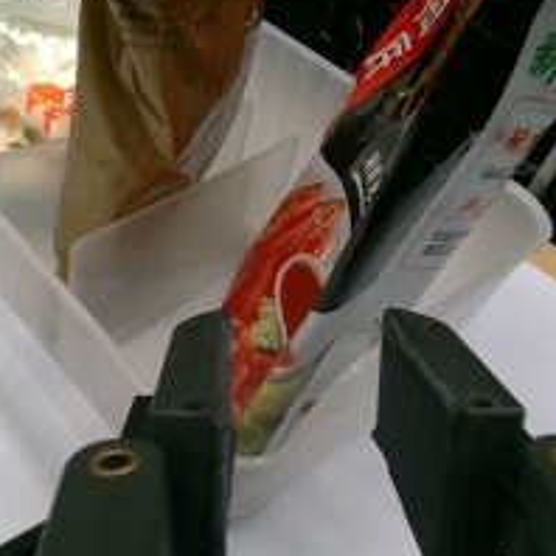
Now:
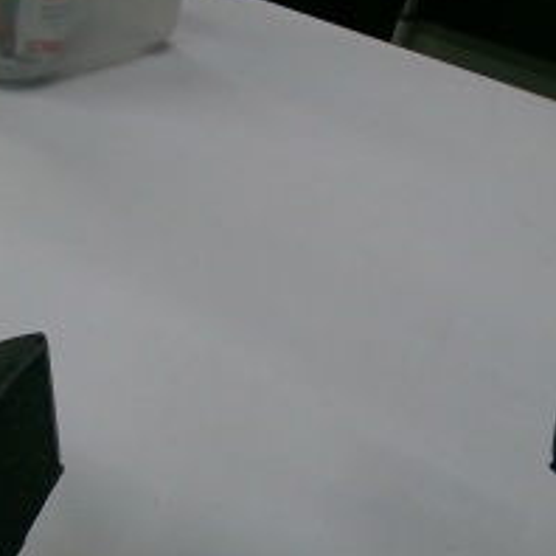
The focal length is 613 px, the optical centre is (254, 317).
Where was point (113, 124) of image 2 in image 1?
out of view
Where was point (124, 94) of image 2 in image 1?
[353, 524]
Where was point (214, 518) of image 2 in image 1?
out of view
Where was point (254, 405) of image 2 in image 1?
out of view
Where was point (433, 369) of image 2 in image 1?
out of view
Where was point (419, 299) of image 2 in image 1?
out of view
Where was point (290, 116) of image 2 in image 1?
out of view
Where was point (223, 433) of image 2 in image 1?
out of view
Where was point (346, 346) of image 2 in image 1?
out of view
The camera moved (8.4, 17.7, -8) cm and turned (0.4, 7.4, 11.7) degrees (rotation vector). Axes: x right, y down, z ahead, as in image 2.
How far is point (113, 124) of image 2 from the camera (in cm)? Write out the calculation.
Match in image 1: out of view, so can't triangulate
Estimated depth ≈ 27.2 cm
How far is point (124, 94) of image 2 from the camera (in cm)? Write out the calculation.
Match in image 1: (353, 524)
Lens distortion: small
Without the rotation = (353, 524) rotated by (-0.4, -7.4, -11.7) degrees = (313, 509)
Parallax in y = 509 − 94 = 415 px
Pixels from centre = 509 − 317 = 192 px
Depth = (focal length × move down − pixels from centre × move ahead) ÷ parallax = (613 × 17.7 − 192 × (-8)) ÷ 415 = (10850.1 − (-1536)) ÷ 415 = 12386.1 ÷ 415 = 29.8 cm
